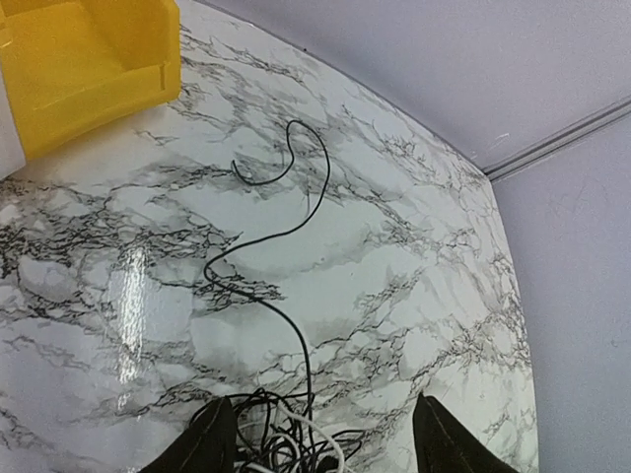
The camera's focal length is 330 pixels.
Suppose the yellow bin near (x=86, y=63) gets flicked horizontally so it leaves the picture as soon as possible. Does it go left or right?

left

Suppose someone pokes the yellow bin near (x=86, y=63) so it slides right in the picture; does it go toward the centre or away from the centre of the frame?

toward the centre

